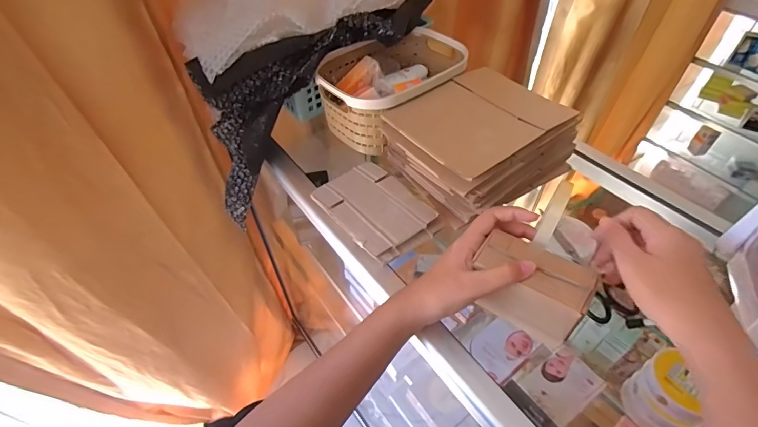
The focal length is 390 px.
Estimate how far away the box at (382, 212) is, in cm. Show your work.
Endpoints: (342, 173), (415, 246)
Actual size ≈ 13.0 cm
Apparent size = sqrt((415 - 342)^2 + (246 - 173)^2) = 103 px
Distance = focal length * actual size / apparent size = 390 * 13.0 / 103 = 49.2 cm
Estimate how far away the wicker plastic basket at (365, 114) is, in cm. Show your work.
Endpoints: (333, 134), (436, 31)
Actual size ≈ 22.6 cm
Apparent size = sqrt((436 - 333)^2 + (134 - 31)^2) = 146 px
Distance = focal length * actual size / apparent size = 390 * 22.6 / 146 = 60.4 cm
